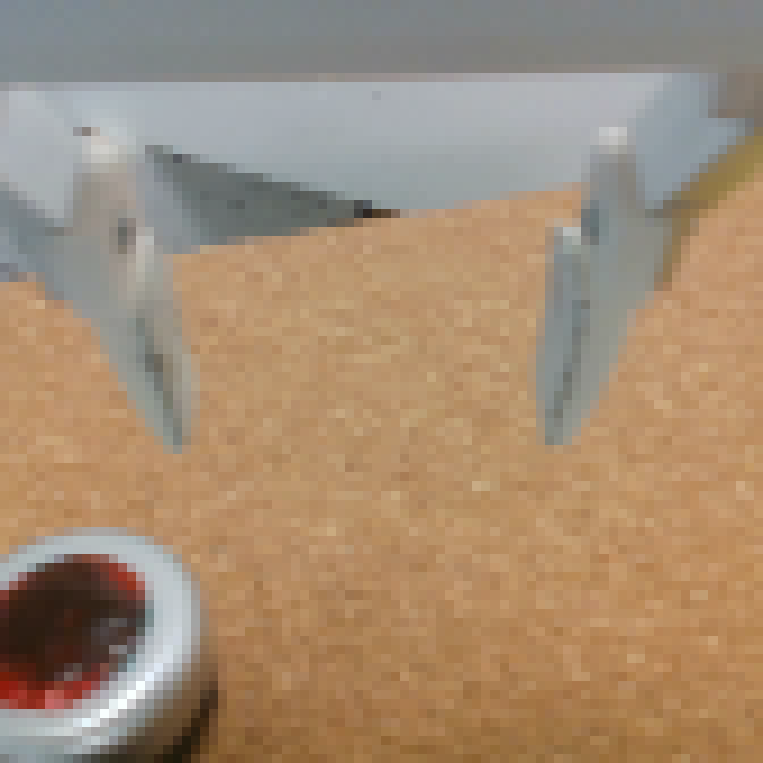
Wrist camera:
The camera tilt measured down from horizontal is 44 degrees.
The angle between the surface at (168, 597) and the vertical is 84 degrees.
